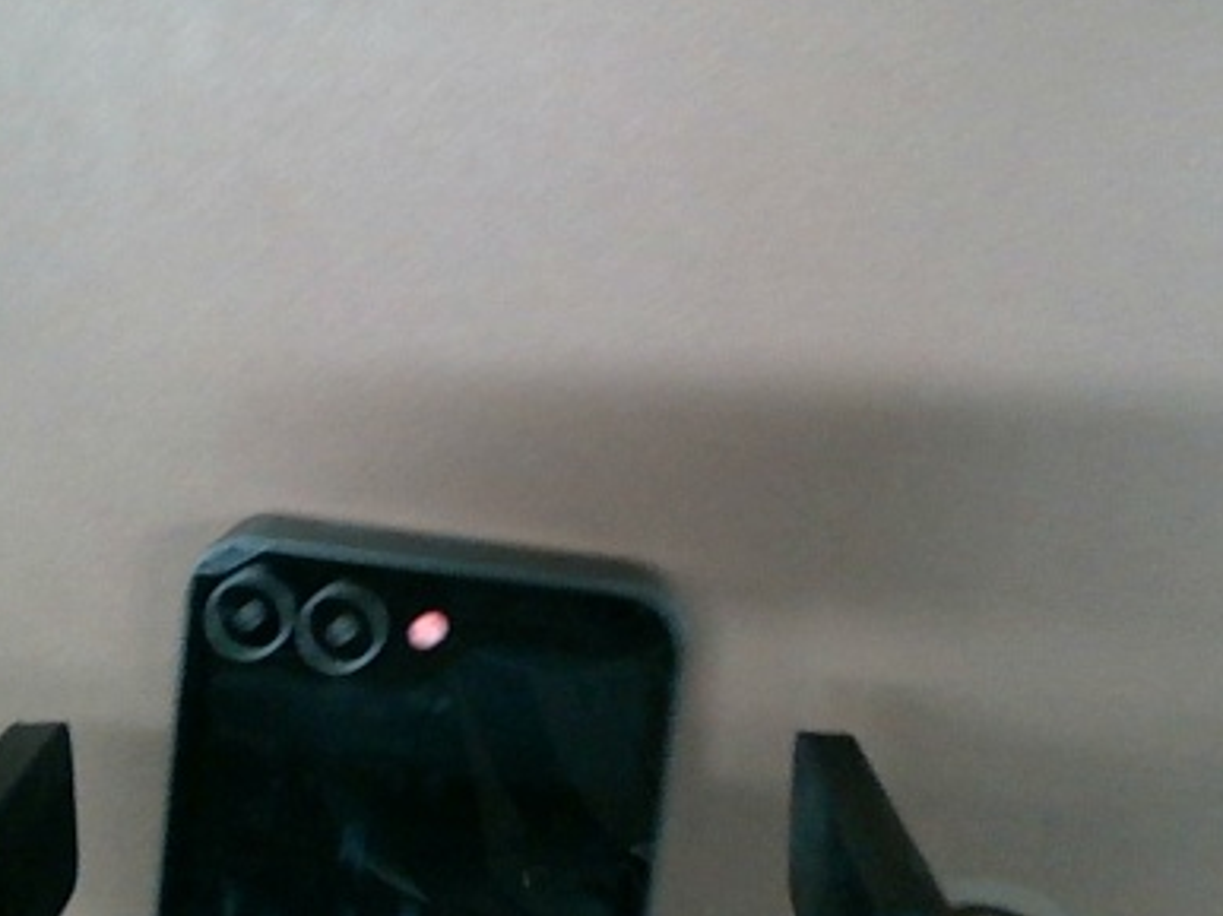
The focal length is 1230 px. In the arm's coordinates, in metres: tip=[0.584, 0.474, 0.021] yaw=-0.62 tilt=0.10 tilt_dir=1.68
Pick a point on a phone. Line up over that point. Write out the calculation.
Phone: at (422, 752)
Going straight down, the gripper lands at: (451, 737)
Error right in the picture ~ -0.004 m
Error up in the picture ~ -0.003 m
Picture right, in the arm's axes = (cos(yaw), sin(yaw)) = (cos(-0.62), sin(-0.62)) = (0.814, -0.581)
Picture up, in the arm's axes = (-sin(yaw), cos(yaw)) = (0.581, 0.814)
Move = error right * picture right + error up * picture up = -0.004 * (0.814, -0.581) + (-0.003) * (0.581, 0.814) = (-0.005, 0.000) m
New position = tip + move = (0.584, 0.474) + (-0.005, 0.000) = (0.579, 0.474) m
Distance to move = sqrt((-0.005)**2 + 0.000**2) = 0.005 m
Lined up already (within 0.02 m)? 0.005 < 0.02, so yes
